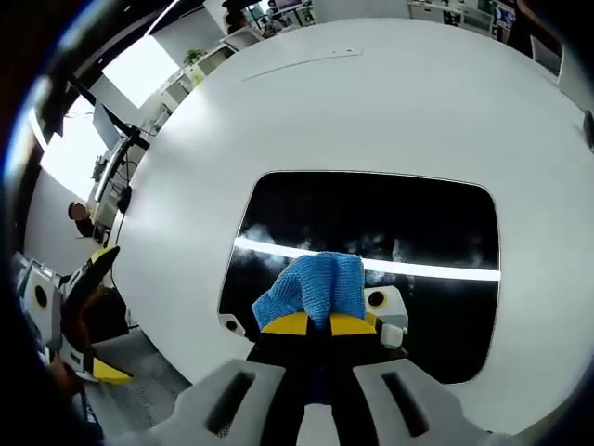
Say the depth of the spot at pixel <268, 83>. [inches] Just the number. 12.5
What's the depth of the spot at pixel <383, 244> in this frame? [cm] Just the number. 13.5
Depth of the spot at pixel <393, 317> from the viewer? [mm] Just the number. 111
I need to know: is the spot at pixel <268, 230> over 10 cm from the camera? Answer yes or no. yes
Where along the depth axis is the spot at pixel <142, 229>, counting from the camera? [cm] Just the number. 28.2
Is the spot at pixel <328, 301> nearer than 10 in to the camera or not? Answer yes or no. yes
